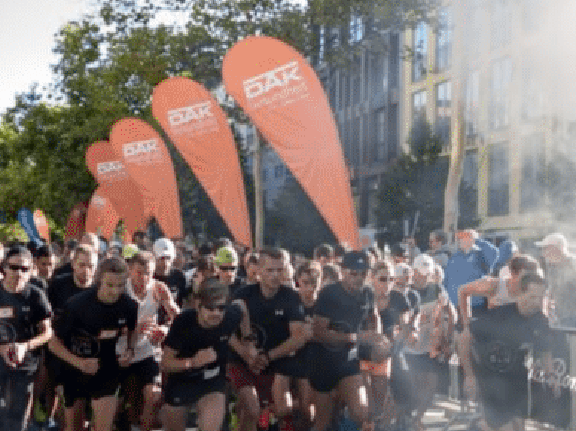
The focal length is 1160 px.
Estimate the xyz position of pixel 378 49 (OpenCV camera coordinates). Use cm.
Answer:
(169, -312, 2214)

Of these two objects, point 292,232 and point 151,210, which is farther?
point 292,232

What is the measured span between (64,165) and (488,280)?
1587 inches

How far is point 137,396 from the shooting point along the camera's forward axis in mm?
8272

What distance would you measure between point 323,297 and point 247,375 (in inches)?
33.5

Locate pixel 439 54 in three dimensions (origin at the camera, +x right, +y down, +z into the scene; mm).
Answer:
(3479, -3725, 27295)

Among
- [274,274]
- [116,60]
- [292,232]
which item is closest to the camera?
[274,274]

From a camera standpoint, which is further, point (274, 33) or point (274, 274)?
point (274, 33)

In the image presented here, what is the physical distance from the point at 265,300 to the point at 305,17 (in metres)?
13.4

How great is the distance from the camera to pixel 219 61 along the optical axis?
1179 inches

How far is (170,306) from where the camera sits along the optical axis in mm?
9905

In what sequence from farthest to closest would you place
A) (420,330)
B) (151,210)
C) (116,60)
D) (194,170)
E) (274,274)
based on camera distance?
(116,60) > (151,210) > (194,170) > (420,330) > (274,274)

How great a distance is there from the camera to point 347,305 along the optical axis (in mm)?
8572

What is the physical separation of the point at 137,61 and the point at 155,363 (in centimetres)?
2288

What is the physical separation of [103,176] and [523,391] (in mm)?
18995

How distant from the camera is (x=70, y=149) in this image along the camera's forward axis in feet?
152

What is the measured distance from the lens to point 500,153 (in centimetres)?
3949

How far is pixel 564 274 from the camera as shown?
29.7 ft

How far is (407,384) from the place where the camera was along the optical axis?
10.3m

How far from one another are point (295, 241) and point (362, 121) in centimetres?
1102

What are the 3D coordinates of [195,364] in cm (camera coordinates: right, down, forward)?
(-63, 101, 782)

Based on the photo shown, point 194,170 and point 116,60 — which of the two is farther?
point 116,60

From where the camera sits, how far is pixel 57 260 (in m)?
14.0
